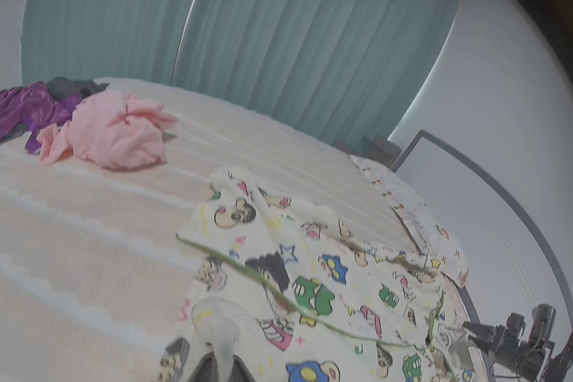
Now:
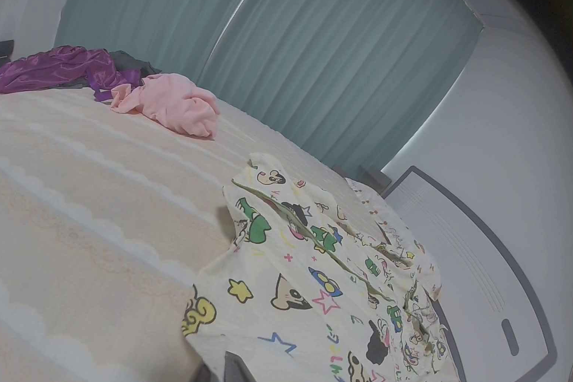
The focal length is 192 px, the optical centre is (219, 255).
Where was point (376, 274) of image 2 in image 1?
[394, 304]
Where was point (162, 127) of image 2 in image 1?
[95, 168]
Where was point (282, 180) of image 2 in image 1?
[250, 215]
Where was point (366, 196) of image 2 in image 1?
[375, 174]
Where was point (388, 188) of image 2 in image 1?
[398, 158]
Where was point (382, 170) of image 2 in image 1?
[389, 139]
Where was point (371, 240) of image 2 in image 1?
[387, 252]
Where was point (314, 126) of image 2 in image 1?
[307, 101]
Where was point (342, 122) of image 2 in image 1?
[336, 92]
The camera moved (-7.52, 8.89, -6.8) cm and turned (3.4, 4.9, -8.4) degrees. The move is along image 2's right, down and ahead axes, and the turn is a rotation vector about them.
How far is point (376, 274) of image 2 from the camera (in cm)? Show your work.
Same point in image 1: (394, 304)
Lens distortion: too large to triangulate
Depth ~ 31.2 cm
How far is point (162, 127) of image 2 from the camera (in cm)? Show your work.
Same point in image 1: (95, 168)
Lens distortion: too large to triangulate
Depth ~ 28.6 cm
